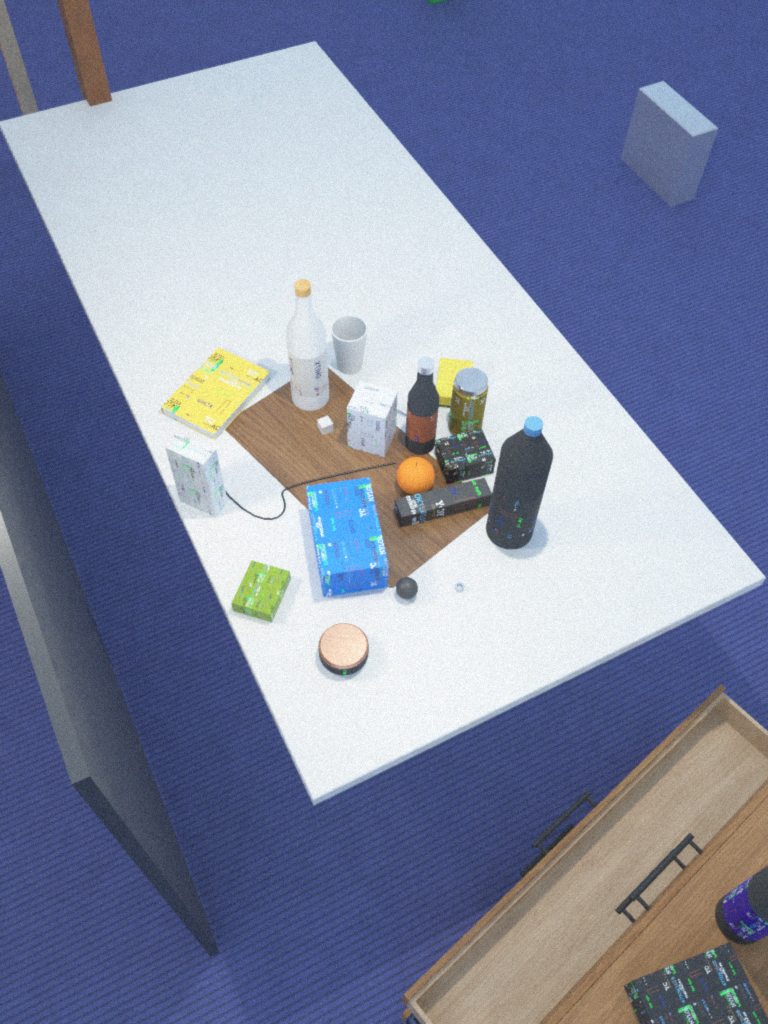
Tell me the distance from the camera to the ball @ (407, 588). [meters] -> 1.64 metres
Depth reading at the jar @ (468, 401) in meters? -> 1.77 metres
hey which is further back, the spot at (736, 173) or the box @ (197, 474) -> The spot at (736, 173)
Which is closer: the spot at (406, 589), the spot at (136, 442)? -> The spot at (406, 589)
